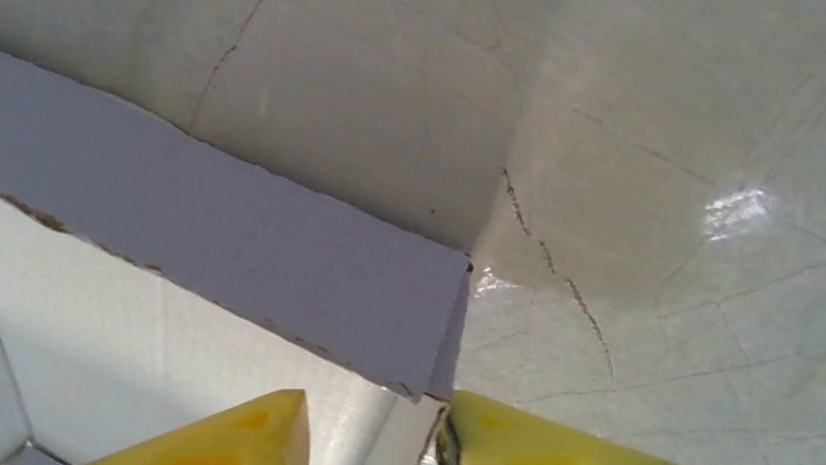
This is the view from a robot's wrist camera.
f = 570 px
- From what the wrist cam shows, up or down to be dead-on the paper box at [212, 261]?
- up
- Align with the paper box at [212, 261]: left or right?
- left
